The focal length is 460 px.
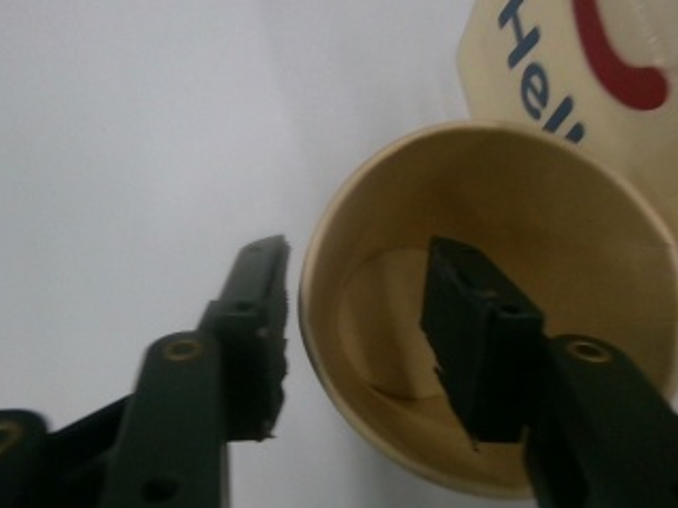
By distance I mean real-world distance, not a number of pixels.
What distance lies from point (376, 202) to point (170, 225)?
0.098 metres

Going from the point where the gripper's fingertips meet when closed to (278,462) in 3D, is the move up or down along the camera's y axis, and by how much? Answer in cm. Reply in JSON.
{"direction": "down", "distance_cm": 6.5}

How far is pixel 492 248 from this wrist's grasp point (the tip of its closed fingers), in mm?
44

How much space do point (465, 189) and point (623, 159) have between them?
31mm

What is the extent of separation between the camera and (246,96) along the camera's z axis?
0.601ft

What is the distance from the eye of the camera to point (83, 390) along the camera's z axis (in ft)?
0.516

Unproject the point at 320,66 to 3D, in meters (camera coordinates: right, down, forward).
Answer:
(-0.007, -0.077, 0.188)

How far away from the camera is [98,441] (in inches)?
2.42

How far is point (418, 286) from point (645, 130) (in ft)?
0.285

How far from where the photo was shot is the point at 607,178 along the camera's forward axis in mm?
85

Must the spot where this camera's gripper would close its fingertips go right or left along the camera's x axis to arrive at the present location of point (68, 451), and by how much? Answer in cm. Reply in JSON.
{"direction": "left", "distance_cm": 3.8}

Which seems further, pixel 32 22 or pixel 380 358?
pixel 32 22

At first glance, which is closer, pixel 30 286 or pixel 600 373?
pixel 600 373

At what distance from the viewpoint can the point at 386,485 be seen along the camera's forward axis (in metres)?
0.157

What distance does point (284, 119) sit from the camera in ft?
0.598

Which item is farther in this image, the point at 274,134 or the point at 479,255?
the point at 274,134

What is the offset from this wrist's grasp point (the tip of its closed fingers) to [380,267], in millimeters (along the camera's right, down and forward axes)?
(13, -1, 56)

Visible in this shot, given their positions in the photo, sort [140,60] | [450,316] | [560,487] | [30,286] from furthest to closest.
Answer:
1. [140,60]
2. [30,286]
3. [450,316]
4. [560,487]

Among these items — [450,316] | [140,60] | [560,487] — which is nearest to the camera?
[560,487]

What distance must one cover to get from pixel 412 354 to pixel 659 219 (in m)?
0.097

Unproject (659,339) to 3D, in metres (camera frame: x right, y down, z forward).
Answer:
(0.054, 0.015, 0.081)

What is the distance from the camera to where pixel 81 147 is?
17.5 centimetres

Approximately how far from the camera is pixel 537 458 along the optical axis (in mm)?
70

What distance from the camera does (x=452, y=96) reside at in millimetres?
188

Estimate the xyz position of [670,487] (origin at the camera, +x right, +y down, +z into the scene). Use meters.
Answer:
(0.034, 0.024, 0.049)

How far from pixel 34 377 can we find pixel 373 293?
4.92 inches

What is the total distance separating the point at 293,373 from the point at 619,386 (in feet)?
0.381
